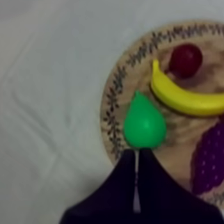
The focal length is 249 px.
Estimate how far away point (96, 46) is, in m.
0.46
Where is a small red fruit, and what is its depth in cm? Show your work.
Pixel: (186, 59)
Edges: (172, 54), (199, 68)
Span in pixels = √((199 - 172)² + (68 - 54)²) = 30 px
Actual span ≈ 4.8 cm
Depth = focal length · actual span / span in pixels = 249 · 4.8 / 30 = 39.8 cm
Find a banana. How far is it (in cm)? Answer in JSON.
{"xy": [193, 100], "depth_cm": 36.1}
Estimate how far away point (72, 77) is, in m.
0.46
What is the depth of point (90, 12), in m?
0.48
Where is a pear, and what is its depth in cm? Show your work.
Pixel: (143, 126)
Edges: (126, 115), (166, 132)
Span in pixels = √((166 - 126)² + (132 - 115)²) = 43 px
Actual span ≈ 6.3 cm
Depth = focal length · actual span / span in pixels = 249 · 6.3 / 43 = 36.5 cm
